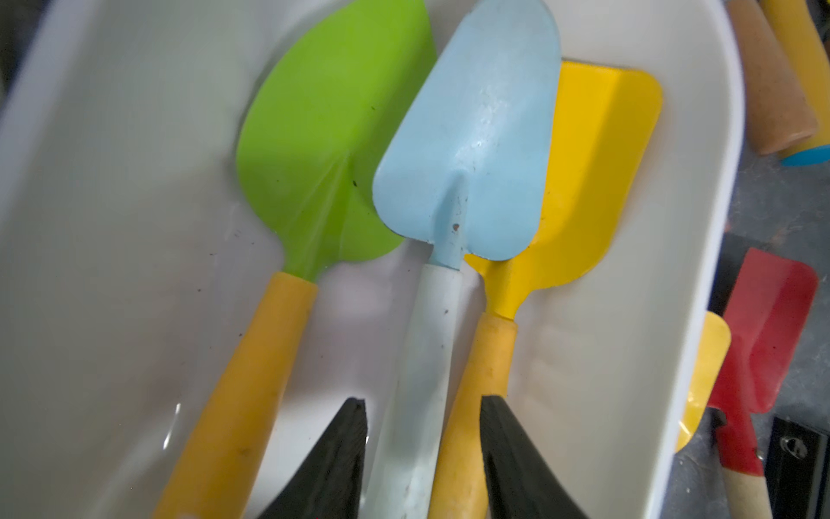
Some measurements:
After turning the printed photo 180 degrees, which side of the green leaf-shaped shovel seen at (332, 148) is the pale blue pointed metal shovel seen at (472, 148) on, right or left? left
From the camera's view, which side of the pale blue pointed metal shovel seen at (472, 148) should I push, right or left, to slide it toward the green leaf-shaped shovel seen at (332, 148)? right
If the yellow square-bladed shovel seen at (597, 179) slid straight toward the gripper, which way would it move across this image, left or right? left
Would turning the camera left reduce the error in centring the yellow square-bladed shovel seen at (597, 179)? no
